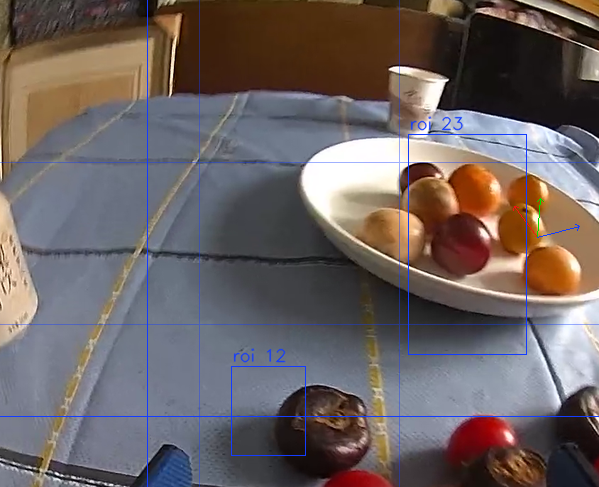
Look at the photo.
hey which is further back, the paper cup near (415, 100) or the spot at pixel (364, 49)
That would be the spot at pixel (364, 49).

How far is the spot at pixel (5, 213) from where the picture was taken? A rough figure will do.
21 centimetres.

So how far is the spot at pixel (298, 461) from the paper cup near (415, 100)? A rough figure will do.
I'd say 47 centimetres.

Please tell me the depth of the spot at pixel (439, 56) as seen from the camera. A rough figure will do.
It's about 126 centimetres away.

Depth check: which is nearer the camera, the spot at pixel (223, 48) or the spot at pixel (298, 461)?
The spot at pixel (298, 461) is in front.

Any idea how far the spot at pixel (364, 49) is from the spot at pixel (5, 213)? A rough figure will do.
125 centimetres

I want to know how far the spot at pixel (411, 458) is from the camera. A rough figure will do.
Around 17 centimetres.

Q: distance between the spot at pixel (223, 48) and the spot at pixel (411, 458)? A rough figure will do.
It comes to 132 centimetres.

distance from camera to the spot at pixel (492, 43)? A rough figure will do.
I'd say 115 centimetres.

